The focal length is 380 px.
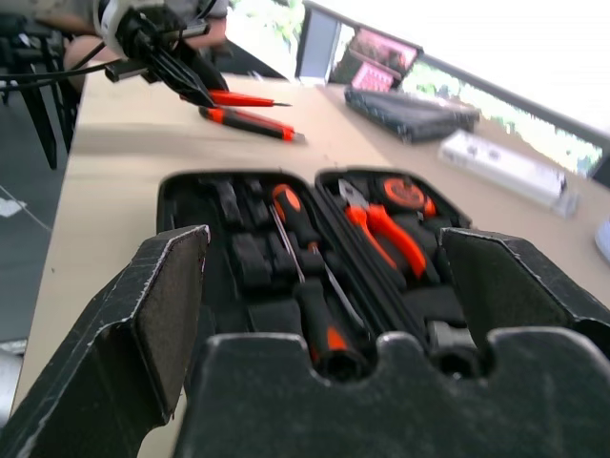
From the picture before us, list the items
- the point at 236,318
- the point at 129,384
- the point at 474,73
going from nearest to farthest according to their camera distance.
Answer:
the point at 129,384
the point at 236,318
the point at 474,73

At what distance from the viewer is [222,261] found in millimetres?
294

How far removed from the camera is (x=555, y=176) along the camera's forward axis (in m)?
0.550

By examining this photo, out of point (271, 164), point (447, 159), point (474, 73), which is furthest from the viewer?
point (474, 73)

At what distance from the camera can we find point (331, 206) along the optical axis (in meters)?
0.349

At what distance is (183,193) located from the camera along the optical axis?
349 millimetres

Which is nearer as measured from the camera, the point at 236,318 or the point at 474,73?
the point at 236,318

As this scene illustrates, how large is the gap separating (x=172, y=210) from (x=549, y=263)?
0.287 meters

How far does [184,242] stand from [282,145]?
43.7cm

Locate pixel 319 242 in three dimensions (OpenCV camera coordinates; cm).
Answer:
(1.6, 1.3, 31.9)

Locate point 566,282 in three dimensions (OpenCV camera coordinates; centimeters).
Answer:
(4.6, 1.0, 6.4)

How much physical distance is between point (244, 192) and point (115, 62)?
0.553 feet

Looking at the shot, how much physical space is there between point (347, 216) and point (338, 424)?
12.45 inches

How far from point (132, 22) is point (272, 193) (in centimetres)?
19.7

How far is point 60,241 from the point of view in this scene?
28.9 centimetres

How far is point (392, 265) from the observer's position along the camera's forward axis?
0.298m

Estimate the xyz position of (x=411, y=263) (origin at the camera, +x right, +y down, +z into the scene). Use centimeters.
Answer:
(9.3, 3.0, 31.6)

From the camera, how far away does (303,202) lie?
1.215 feet

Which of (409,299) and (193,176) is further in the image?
(193,176)

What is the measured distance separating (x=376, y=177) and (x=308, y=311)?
8.64 inches

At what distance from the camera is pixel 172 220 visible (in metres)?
0.301

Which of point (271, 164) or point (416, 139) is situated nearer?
point (271, 164)

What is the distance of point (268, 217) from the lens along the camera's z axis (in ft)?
1.127
